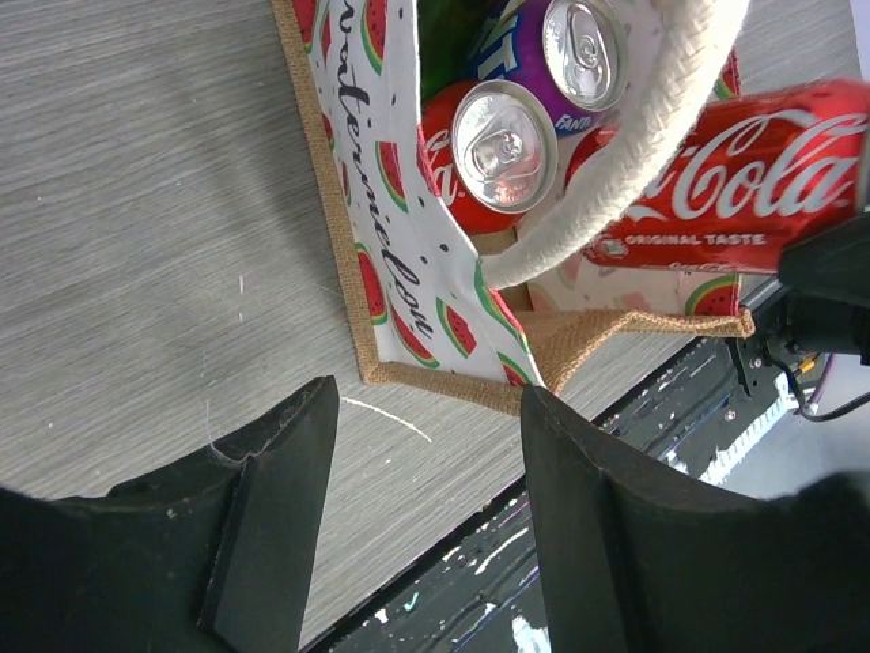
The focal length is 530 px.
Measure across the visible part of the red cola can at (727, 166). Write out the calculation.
Actual size ≈ 5.9 cm
Opposite edges: (727, 101), (727, 271)
Size in the image = 271 - 101 = 170 px
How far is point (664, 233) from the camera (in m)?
0.199
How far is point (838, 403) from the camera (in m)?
0.580
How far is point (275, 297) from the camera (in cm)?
29.0
